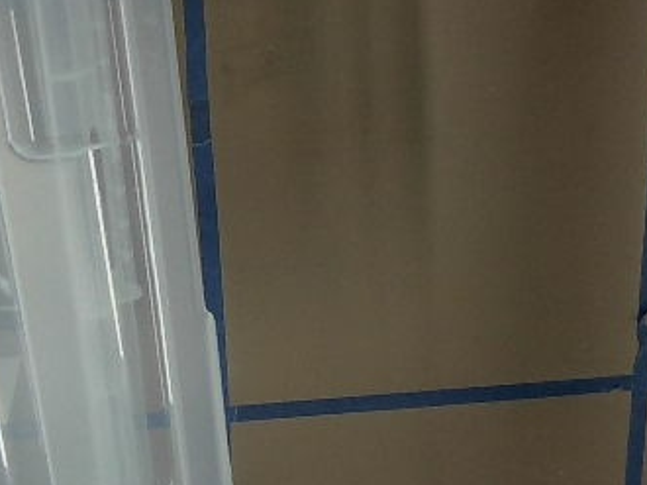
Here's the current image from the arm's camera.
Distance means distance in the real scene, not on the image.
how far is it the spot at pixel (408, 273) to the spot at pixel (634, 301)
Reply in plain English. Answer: Measured in 3D, the distance from the spot at pixel (408, 273) to the spot at pixel (634, 301) is 12.6 cm.
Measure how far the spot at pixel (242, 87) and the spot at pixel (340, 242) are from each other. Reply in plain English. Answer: A string stretched from the spot at pixel (242, 87) to the spot at pixel (340, 242) would measure 9.7 cm.
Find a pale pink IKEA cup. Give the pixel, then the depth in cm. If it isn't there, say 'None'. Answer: None
